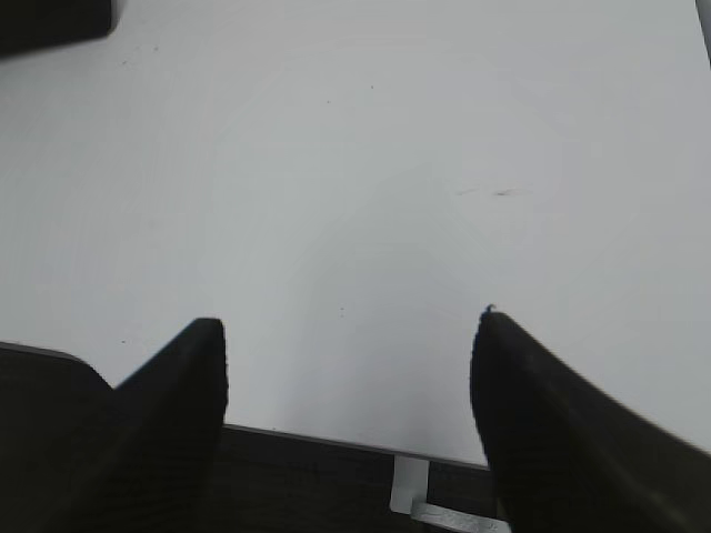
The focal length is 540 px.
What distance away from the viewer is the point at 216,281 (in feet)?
1.095

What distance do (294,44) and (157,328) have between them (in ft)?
0.774

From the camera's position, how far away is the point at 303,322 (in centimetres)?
32.6

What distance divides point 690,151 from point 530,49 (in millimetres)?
140

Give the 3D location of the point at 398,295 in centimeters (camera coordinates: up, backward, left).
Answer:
(-3.1, -33.7, -2.5)

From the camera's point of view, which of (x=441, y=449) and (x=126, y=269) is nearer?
(x=441, y=449)

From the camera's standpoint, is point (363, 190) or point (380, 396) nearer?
point (380, 396)

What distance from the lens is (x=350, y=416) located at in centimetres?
30.5

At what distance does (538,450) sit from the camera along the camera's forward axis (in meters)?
0.087

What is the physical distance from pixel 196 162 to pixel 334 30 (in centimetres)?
15.6

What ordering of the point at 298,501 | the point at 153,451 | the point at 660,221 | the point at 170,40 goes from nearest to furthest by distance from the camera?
1. the point at 153,451
2. the point at 660,221
3. the point at 170,40
4. the point at 298,501

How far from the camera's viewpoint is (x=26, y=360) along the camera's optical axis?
12.00 inches

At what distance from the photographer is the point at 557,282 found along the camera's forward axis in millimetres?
347

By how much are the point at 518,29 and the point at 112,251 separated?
34.7cm

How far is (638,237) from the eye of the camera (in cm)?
36.5

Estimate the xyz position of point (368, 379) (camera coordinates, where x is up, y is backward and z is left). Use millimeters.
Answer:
(-77, -314, -6)

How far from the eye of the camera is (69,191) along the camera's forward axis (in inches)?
13.91

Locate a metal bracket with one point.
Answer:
[410, 489]
